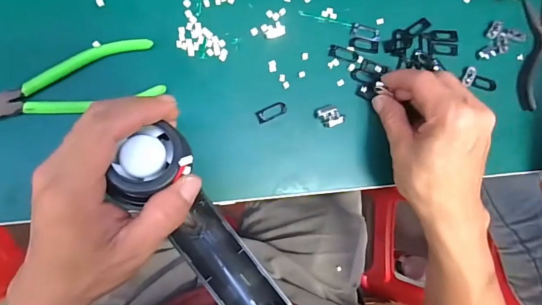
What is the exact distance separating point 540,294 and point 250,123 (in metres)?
0.560

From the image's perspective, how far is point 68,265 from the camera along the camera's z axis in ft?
0.659

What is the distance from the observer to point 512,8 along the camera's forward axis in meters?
0.370

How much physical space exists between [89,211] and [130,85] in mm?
144

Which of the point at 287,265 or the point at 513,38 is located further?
the point at 287,265

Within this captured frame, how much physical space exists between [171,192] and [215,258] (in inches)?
2.48

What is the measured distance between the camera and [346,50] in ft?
1.119

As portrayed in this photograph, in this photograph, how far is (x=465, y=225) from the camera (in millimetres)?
287

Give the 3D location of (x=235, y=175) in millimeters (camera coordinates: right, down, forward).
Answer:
(-32, 21, 329)

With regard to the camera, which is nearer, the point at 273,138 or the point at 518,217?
the point at 273,138

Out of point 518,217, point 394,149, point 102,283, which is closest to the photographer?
point 102,283

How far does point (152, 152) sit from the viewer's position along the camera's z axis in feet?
0.742

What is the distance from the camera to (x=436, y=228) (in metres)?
0.288

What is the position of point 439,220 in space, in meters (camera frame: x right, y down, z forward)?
(0.134, 0.054, 0.285)

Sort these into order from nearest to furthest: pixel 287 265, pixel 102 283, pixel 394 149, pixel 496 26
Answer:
pixel 102 283, pixel 394 149, pixel 496 26, pixel 287 265

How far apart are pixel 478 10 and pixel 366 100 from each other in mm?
154

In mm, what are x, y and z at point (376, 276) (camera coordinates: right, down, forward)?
(293, 346, 1001)

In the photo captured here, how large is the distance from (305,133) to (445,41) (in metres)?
0.170

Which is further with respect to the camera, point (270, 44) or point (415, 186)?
point (270, 44)

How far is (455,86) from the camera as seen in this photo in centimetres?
28.4

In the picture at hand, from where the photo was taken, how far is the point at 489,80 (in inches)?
14.17

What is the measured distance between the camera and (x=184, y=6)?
0.319 meters

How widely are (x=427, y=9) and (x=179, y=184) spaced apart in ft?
0.978
